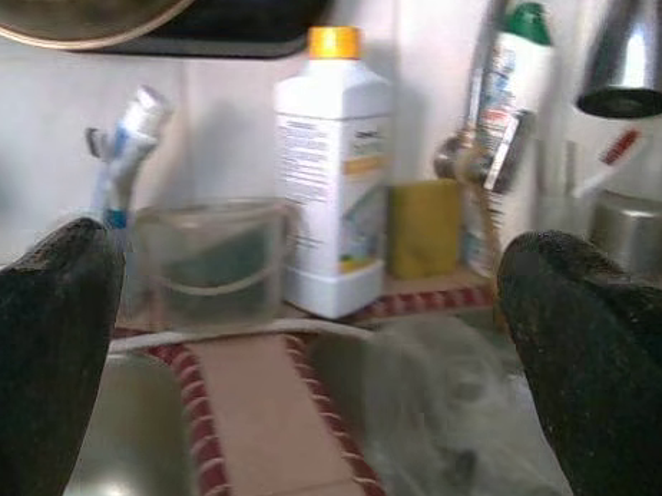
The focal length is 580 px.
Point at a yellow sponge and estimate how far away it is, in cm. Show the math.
Location: (424, 208)
Edge pixels: (424, 182), (424, 275)
Apparent size = 275 - 182 = 93 px
True size ≈ 8.9 cm
Distance from the camera = focal length × true size / apparent size = 580 × 8.9 / 93 = 55.5 cm
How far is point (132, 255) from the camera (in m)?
0.46
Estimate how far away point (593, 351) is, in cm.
7.4
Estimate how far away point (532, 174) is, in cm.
51.3
